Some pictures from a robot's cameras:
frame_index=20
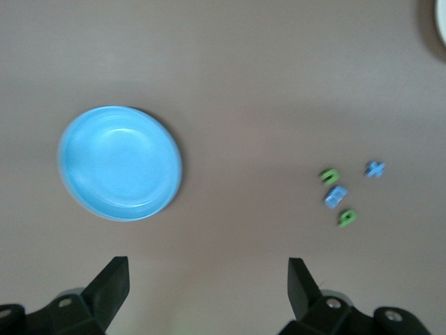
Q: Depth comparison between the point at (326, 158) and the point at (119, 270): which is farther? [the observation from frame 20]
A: point at (326, 158)
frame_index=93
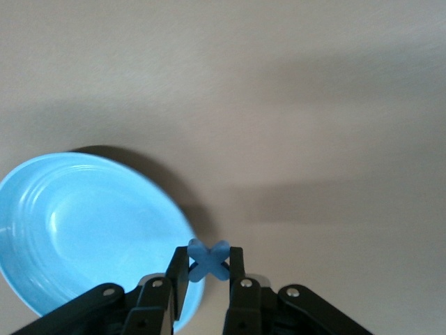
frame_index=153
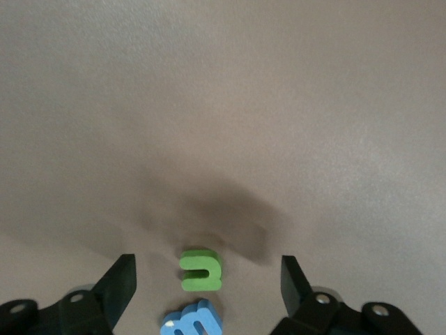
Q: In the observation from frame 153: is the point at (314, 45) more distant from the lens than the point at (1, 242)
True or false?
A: False
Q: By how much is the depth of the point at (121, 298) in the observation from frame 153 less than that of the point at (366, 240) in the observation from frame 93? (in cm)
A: 8.9
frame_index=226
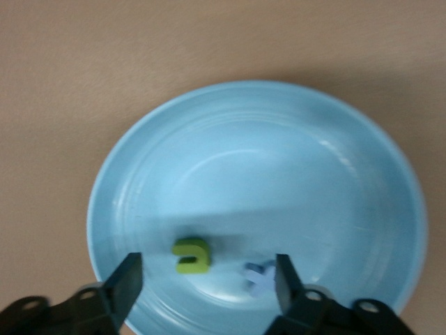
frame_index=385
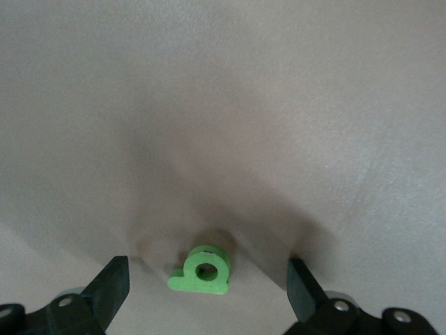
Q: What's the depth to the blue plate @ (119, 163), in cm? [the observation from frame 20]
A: 46.6
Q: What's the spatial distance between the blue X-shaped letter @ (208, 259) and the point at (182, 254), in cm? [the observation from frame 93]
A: 1.5
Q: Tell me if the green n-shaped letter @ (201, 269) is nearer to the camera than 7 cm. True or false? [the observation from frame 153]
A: False
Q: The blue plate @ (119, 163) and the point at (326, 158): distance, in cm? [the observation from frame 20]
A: 35.7
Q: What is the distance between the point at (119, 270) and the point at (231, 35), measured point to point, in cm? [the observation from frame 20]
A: 38.1
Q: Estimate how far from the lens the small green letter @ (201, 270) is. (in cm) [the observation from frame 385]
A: 14.2
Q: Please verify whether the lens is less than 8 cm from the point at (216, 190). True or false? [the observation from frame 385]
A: False
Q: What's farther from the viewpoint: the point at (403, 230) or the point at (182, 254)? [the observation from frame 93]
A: point at (403, 230)
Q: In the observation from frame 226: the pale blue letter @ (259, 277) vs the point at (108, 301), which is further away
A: pale blue letter @ (259, 277)
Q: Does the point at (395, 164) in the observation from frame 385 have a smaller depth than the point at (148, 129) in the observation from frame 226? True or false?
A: True
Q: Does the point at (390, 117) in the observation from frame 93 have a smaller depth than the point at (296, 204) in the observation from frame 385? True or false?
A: False
